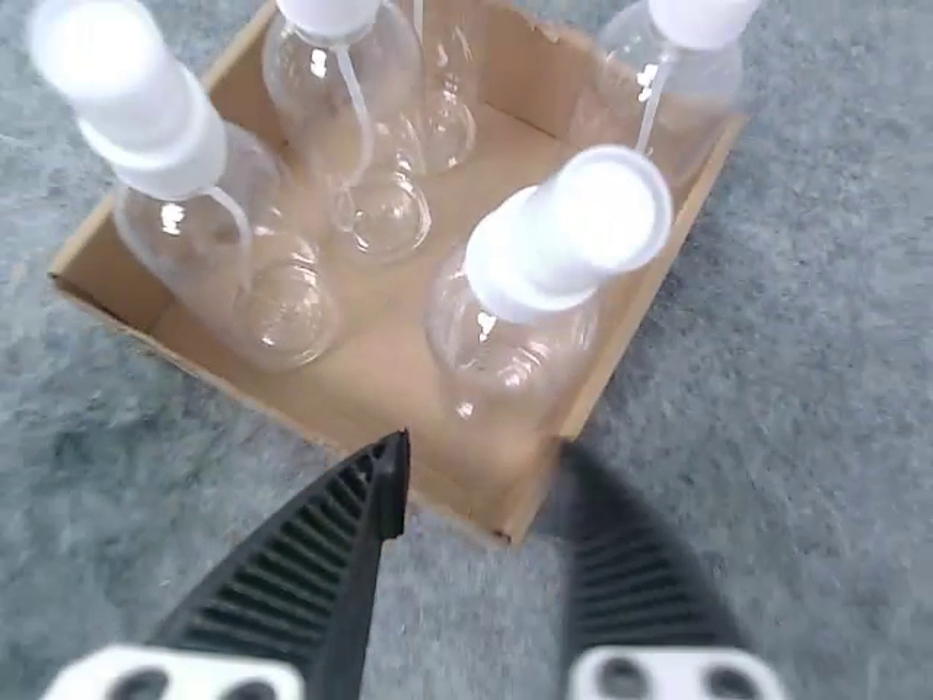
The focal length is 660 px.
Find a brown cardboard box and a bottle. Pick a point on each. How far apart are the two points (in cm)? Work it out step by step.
Brown cardboard box: pixel (371, 387), depth ≈ 23.5 cm
Bottle: pixel (198, 215), depth ≈ 14.6 cm
Gap in the image plane ≈ 4.9 cm
Depth gap = 23.5 − 14.6 = 8.9 cm
Total distance = √(gap in the image plane² + depth gap²) = √(4.9² + 8.9²) = 10.2 cm
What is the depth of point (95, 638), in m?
0.206
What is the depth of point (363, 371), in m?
0.236
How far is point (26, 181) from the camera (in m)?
0.255
